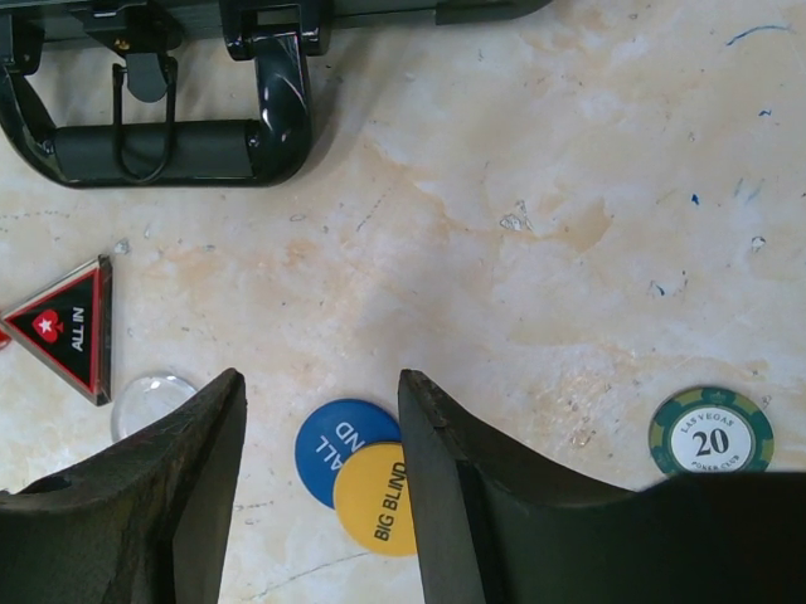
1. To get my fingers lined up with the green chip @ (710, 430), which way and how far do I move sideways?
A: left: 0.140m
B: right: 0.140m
B
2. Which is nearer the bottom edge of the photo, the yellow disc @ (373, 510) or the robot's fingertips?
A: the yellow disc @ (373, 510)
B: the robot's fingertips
A
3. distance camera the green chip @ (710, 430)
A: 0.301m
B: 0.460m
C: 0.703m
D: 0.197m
D
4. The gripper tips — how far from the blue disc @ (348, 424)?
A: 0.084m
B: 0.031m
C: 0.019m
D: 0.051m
A
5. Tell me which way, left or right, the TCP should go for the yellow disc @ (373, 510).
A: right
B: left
A
